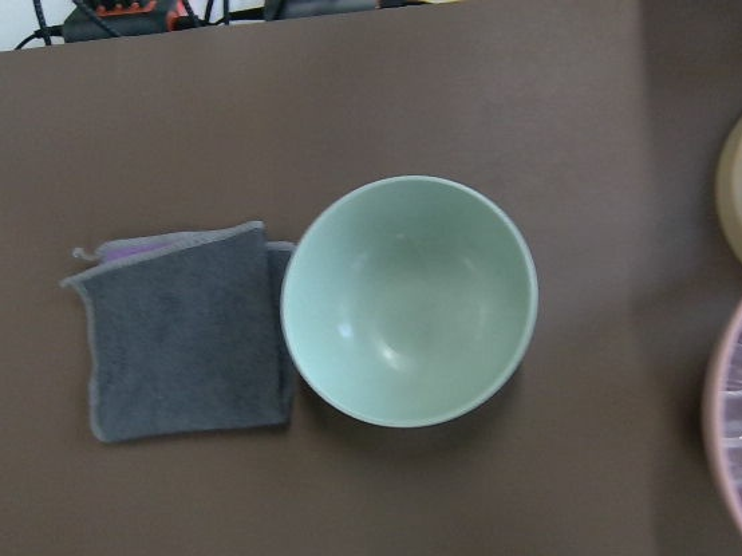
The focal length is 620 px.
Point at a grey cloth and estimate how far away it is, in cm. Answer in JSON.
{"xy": [188, 334], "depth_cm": 38.3}
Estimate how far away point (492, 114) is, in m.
0.39
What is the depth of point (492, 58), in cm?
39.9
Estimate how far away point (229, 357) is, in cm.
37.8
